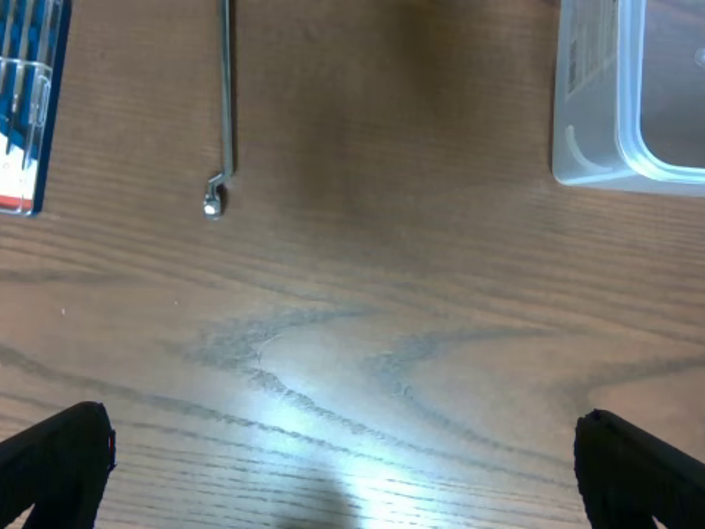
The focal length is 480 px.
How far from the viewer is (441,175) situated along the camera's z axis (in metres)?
0.277

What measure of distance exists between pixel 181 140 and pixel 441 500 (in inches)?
10.24

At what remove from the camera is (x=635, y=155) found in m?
0.181

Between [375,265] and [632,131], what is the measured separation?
0.471 feet

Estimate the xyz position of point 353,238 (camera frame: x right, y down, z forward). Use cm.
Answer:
(0.0, -1.5, 27.8)

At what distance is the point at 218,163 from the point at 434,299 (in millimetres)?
148

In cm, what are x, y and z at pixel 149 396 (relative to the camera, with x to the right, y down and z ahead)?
(-12.0, 7.8, 27.8)

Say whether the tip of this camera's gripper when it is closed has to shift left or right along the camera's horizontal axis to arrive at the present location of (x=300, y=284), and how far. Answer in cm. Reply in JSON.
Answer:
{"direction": "left", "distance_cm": 2.8}

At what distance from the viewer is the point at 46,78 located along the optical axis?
27.0 cm

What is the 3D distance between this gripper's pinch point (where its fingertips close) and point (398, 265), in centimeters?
18.8

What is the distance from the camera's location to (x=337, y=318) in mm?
278

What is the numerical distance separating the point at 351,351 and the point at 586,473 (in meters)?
0.192

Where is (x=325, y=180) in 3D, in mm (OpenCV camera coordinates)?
(-16, -49, 277)

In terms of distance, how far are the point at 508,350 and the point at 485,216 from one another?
79 millimetres

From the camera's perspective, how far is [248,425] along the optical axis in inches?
10.97

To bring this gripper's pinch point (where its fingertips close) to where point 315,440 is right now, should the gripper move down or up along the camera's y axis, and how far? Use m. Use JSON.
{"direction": "down", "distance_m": 0.069}

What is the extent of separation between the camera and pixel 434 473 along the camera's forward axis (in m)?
0.279

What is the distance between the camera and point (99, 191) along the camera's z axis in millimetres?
277

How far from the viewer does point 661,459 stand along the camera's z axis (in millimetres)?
72

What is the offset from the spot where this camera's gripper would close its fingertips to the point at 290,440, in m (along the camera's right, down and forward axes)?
(-0.034, 0.069, 0.184)

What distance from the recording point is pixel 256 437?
279 mm

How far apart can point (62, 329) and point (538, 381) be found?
0.281 metres
